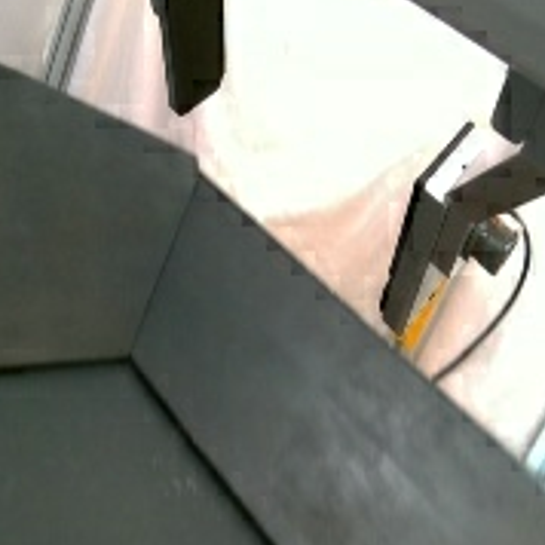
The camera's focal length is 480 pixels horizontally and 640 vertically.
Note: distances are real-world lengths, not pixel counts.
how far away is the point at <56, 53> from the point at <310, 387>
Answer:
29.7in or so.
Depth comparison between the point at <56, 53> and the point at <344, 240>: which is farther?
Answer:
The point at <56, 53>, I'd say.
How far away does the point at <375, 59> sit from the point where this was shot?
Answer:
About 25.9in from the camera.
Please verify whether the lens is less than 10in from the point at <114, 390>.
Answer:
No.
